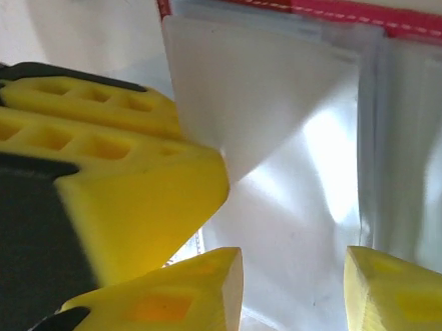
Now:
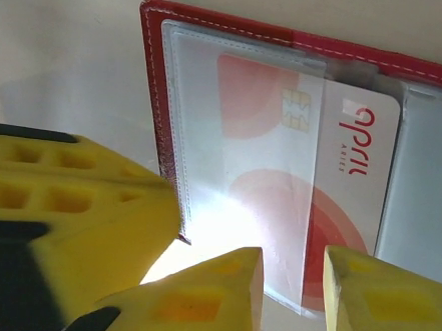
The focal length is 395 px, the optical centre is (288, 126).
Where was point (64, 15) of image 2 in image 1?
[101, 1]
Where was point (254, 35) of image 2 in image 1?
[252, 2]
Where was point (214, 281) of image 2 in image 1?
on the gripper
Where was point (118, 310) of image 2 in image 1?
on the gripper
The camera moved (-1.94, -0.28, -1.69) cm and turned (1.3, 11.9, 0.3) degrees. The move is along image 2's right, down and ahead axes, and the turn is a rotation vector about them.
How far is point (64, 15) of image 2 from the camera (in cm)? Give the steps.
Match in image 1: (101, 1)
Lens distortion: small
With the camera's turn undone = (101, 1) rotated by (-1.3, -11.9, -0.3) degrees = (-11, -4)
Parallax in x = -11 - 64 = -75 px
Pixels from centre = -11 - 288 = -299 px
Depth = (focal length * move right - pixels from centre * move ahead) / parallax = (395 * (-1.94) - (-299) * (-1.69)) / (-75) = (-766.3 - 505.31) / (-75) = -1271.61 / (-75) = 17.0 cm
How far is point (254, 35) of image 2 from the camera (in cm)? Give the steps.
Match in image 1: (252, 2)
Lens distortion: small
With the camera's turn undone = (252, 2) rotated by (-1.3, -11.9, -0.3) degrees = (166, 7)
Parallax in x = 166 - 254 = -88 px
Pixels from centre = 166 - 288 = -122 px
Depth = (focal length * move right - pixels from centre * move ahead) / parallax = (395 * (-1.94) - (-122) * (-1.69)) / (-88) = (-766.3 - 206.18) / (-88) = -972.48 / (-88) = 11.1 cm
